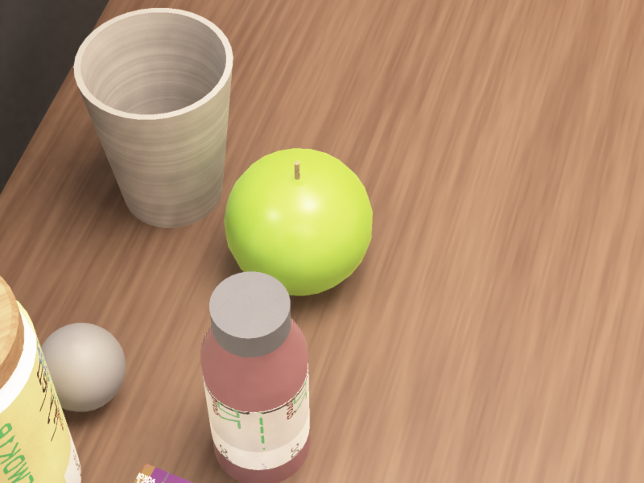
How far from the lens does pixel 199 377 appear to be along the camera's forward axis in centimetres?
55.9

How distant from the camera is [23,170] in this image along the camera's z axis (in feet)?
2.085

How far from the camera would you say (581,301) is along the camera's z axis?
58.4 cm

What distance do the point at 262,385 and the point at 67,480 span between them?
0.097 m

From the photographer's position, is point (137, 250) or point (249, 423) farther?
point (137, 250)

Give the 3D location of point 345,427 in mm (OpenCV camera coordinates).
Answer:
(10, 82, 544)

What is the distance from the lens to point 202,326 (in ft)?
1.891

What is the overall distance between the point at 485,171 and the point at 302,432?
0.632ft

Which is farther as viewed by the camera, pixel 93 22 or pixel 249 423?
pixel 93 22

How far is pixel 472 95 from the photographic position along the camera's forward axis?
667mm

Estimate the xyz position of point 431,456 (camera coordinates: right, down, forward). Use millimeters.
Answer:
(48, 93, 535)

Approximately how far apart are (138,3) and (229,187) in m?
0.151

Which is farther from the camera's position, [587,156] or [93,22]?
[93,22]

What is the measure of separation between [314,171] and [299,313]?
2.83 inches

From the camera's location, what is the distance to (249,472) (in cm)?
51.8

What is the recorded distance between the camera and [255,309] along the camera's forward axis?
1.488 ft

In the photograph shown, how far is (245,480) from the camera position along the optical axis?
525 mm

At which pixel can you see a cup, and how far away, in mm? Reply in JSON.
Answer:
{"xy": [158, 80], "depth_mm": 604}

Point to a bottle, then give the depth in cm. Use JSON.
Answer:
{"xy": [256, 380], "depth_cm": 46.4}
